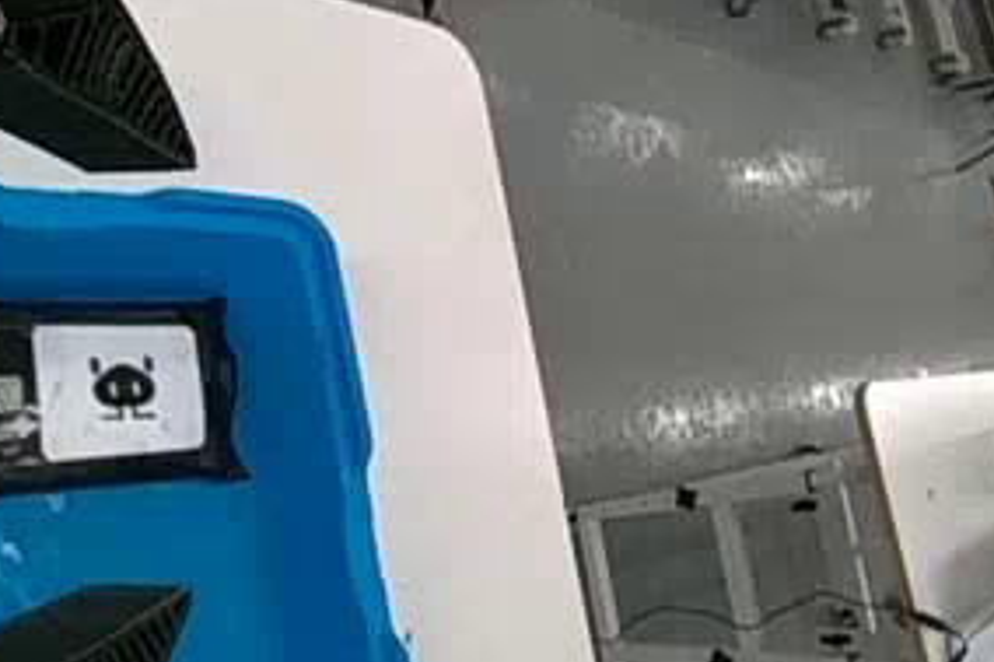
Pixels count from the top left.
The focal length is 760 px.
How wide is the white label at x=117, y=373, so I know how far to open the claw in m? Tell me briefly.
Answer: Roughly 0.07 m.
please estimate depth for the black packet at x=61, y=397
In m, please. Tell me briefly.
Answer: Maybe 0.31 m.
